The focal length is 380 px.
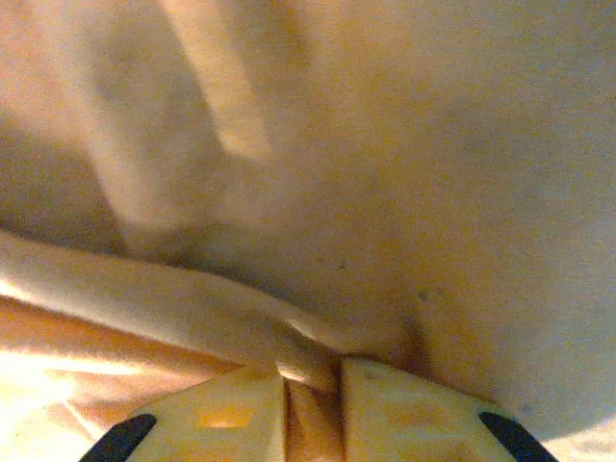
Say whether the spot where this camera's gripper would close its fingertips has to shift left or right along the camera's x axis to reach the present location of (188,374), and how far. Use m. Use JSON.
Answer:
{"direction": "left", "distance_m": 0.029}

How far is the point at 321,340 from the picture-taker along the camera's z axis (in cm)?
8.6

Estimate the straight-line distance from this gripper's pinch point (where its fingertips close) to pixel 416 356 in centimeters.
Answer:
2.5

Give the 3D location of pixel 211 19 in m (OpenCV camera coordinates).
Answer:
(-0.018, -0.039, 0.068)

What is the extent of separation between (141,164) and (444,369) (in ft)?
0.258

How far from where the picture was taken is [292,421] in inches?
3.27

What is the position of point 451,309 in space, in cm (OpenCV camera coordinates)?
(3.1, 1.6, 8.2)

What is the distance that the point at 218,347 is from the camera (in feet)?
0.267

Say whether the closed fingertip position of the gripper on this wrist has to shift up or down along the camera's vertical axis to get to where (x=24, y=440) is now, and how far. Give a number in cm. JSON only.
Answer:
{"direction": "down", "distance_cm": 2.0}

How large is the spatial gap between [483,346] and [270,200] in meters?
0.057

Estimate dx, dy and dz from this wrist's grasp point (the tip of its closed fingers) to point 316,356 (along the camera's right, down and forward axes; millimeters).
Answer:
(0, -7, -9)

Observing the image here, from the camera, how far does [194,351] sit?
0.085 meters

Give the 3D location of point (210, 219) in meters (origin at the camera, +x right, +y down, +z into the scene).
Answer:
(-0.021, -0.003, 0.082)

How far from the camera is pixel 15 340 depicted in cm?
8.6

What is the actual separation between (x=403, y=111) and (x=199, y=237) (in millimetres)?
50

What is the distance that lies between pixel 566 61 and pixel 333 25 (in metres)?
0.046

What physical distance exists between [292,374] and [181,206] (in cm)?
4.3

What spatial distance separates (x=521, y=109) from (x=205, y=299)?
0.253 ft

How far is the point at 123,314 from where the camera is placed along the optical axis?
0.082 metres

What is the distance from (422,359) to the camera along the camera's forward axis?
3.38 inches

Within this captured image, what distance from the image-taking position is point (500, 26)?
70mm

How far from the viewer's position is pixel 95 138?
0.244ft
